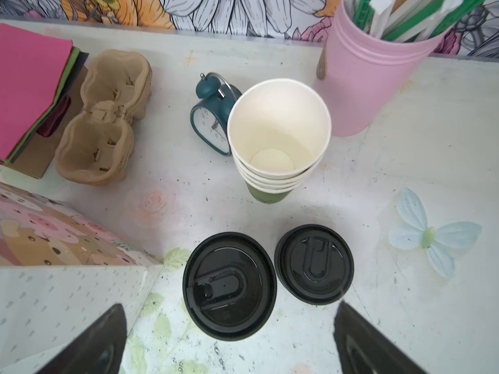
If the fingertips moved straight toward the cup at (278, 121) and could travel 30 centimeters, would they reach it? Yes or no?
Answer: Yes
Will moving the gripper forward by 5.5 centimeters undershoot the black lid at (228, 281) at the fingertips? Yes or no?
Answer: Yes
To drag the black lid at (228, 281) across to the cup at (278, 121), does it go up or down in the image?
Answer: up
